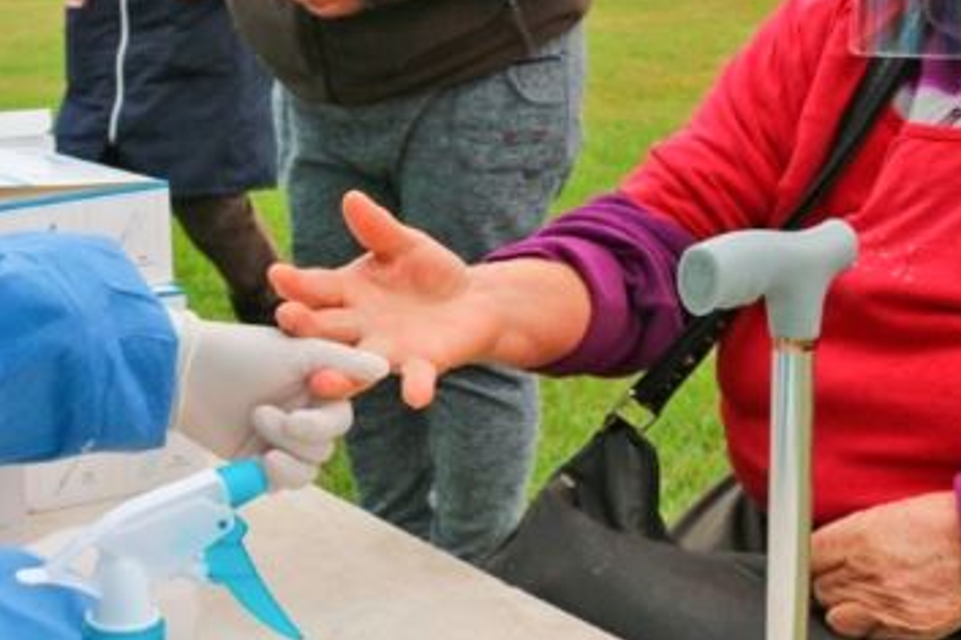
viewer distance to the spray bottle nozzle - 1.10 meters
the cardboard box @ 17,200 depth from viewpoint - 1.57 meters
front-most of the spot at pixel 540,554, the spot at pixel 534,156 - The spot at pixel 540,554
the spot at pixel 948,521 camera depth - 1.32 meters
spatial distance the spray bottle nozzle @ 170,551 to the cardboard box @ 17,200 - 0.51 meters
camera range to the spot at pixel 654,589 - 1.35 meters
